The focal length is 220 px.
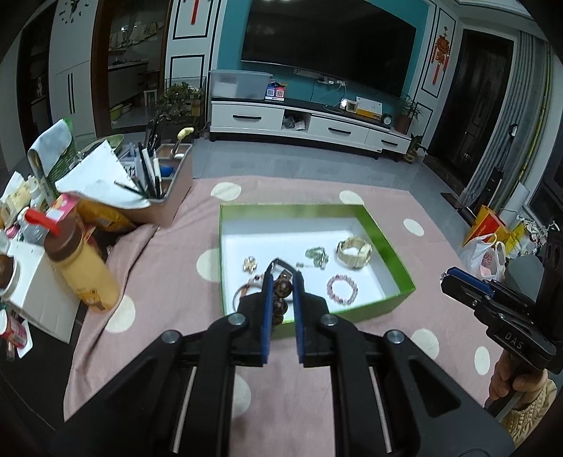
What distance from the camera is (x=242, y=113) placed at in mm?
1575

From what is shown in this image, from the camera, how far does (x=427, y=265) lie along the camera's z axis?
41.5 centimetres

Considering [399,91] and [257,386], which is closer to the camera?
[257,386]

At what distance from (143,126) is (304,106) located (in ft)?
5.763

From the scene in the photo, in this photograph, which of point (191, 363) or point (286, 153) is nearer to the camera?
point (191, 363)

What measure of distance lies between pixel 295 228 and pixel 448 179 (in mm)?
2723

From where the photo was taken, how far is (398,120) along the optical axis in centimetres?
196.0

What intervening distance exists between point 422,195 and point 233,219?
1.947 m

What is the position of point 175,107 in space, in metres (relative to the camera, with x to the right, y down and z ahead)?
(-0.894, -0.969, 1.472)

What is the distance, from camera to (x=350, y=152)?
6.605 feet

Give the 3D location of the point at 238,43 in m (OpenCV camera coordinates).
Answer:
(-0.375, -1.565, 1.373)

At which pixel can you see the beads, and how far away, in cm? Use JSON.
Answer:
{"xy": [282, 287], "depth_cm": 12.6}

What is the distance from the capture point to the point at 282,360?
24.3cm

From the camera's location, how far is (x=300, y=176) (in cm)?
148.9

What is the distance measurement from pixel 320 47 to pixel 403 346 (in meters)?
2.131

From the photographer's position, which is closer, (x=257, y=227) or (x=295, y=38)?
(x=257, y=227)

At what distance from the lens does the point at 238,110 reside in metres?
1.545

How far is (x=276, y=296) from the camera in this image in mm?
125
